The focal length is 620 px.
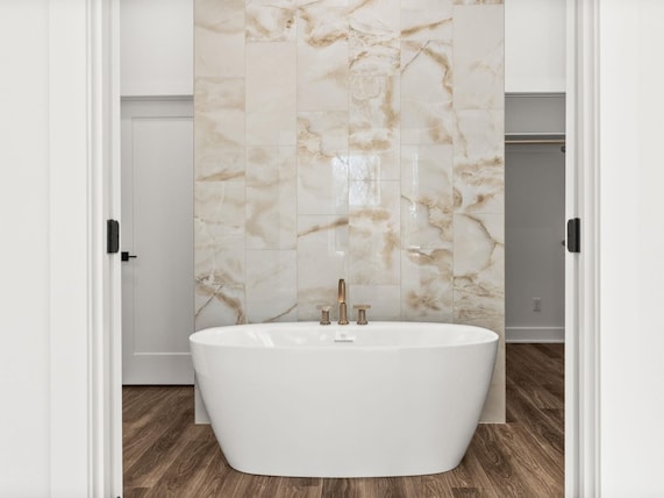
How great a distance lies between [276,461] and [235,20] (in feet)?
7.46

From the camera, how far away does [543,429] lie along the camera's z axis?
3264 millimetres

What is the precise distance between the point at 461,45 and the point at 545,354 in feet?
9.91

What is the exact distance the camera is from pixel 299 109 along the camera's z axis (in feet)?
11.0

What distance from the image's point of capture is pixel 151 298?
4.31m

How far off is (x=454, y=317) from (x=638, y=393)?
6.78 ft

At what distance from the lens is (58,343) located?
4.43 feet

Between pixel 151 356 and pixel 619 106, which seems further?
pixel 151 356

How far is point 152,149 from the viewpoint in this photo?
4282mm

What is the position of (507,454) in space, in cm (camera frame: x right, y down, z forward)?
(82, 96, 289)

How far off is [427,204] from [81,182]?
7.46ft

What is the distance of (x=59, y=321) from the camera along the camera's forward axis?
4.43ft

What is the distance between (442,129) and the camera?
335cm

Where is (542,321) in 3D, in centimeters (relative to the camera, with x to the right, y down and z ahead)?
(199, 69, 584)

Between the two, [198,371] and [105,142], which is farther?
[198,371]

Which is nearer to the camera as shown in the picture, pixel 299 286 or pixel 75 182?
pixel 75 182

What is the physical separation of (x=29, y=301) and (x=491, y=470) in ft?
6.87

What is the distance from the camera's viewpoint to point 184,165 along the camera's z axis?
4276 millimetres

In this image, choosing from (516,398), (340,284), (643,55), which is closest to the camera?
(643,55)

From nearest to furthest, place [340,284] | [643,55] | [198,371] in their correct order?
[643,55] < [198,371] < [340,284]

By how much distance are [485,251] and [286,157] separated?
1.19m

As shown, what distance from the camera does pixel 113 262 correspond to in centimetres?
147

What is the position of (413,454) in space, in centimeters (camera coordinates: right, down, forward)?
(34, 86, 260)
